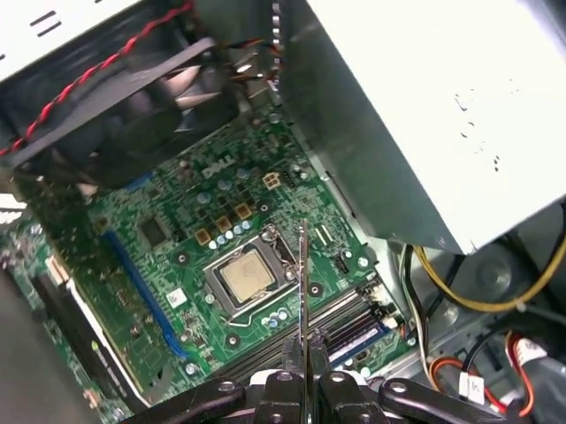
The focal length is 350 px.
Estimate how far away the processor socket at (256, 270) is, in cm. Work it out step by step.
Actual span: about 6.6 cm
Endpoints: (216, 298), (288, 249)
Apparent span = sqrt((288 - 216)^2 + (298 - 249)^2) = 87 px
Depth = focal length * actual span / apparent span = 350 * 6.6 / 87 = 26.6 cm
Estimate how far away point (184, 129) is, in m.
0.203
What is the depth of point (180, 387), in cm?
26.5
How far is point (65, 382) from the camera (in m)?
0.261
